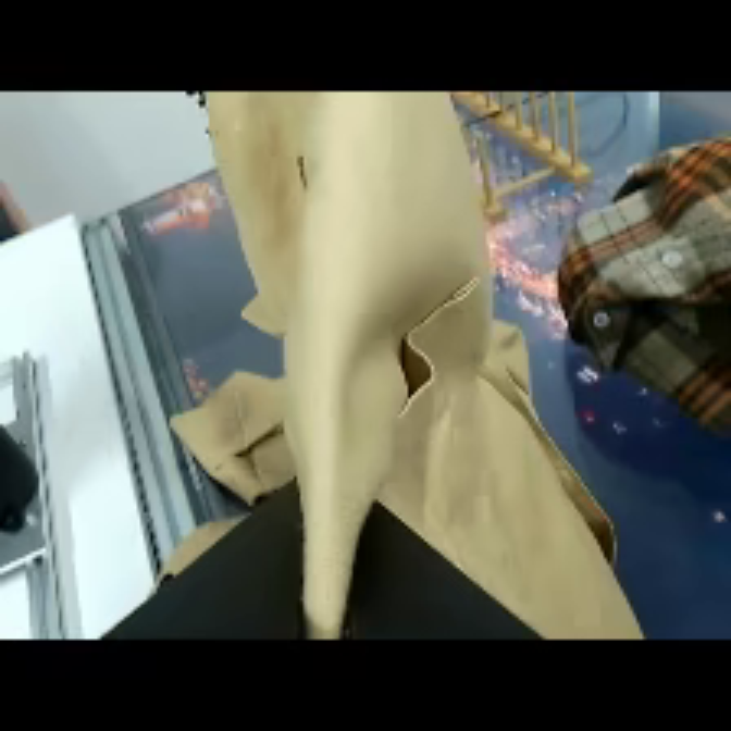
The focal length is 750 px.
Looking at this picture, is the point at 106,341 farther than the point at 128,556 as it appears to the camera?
Yes

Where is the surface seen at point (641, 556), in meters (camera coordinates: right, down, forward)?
(0.219, 0.102, 0.508)

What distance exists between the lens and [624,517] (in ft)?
1.743

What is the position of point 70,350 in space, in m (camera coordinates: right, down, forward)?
(-0.288, -0.064, 0.870)

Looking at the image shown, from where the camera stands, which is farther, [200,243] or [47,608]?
[200,243]

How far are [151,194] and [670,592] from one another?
95.8cm

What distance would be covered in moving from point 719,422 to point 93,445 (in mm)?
552

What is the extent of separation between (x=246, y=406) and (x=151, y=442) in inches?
3.94

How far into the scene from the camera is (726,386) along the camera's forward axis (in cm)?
55.7

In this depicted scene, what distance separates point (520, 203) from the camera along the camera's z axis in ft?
2.718

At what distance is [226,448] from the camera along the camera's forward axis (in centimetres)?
67.5

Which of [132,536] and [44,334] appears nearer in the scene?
[132,536]

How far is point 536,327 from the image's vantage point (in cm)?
68.6

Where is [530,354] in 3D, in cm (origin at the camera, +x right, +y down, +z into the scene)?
(18.9, -4.6, 66.6)

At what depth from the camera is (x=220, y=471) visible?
0.659 metres

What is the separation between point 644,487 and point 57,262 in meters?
0.814

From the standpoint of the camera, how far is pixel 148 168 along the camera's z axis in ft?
3.807

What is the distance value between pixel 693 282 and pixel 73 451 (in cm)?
56.7

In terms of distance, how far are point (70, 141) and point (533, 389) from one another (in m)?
0.824

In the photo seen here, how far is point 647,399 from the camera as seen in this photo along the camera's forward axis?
1.957 ft

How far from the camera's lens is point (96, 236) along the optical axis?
41.63 inches
